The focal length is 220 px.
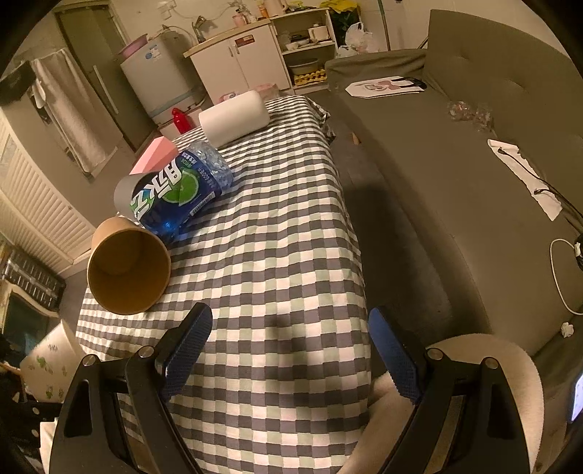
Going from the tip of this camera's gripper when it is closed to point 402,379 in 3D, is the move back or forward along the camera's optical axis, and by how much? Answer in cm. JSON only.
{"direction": "back", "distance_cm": 6.0}

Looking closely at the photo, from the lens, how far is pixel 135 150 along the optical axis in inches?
53.36

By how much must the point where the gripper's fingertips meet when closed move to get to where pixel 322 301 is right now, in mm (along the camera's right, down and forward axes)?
(20, 2, 20)

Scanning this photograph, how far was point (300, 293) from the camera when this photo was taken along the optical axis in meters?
0.158

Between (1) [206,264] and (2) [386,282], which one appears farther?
(2) [386,282]

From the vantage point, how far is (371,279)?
73.5 cm

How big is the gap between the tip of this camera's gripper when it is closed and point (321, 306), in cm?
2.7

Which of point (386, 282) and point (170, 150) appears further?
point (386, 282)

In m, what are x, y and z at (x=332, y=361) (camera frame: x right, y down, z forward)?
(0.025, 0.073, 0.125)

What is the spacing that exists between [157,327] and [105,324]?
11.0 centimetres

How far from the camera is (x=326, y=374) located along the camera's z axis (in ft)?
0.399

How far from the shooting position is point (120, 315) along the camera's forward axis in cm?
19.7

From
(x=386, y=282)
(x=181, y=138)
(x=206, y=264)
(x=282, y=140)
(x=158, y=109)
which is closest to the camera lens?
(x=206, y=264)

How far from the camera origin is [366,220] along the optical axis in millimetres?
871

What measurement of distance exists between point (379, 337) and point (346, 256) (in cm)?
8.0

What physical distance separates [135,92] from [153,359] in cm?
221.9

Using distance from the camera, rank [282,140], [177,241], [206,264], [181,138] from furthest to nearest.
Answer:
[181,138] → [282,140] → [177,241] → [206,264]

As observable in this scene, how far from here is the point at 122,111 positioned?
1.167m

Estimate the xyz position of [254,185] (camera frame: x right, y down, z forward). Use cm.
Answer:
(-4.1, -6.6, 24.3)

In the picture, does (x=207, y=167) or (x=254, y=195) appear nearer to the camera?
(x=207, y=167)

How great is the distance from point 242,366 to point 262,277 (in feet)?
0.233

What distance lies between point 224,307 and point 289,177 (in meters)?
0.150

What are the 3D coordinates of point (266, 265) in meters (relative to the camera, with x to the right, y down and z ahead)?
(-0.020, 0.016, 0.180)

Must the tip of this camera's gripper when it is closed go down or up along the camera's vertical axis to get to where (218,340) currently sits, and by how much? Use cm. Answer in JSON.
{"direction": "down", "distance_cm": 3.6}

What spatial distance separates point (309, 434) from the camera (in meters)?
0.101

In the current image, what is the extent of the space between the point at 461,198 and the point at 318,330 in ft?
1.526

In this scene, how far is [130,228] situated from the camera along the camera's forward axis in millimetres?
156
